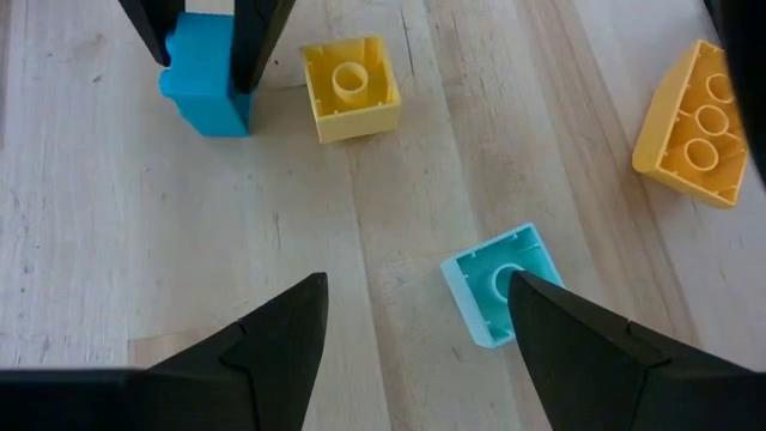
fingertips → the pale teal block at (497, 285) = 3.3 centimetres.
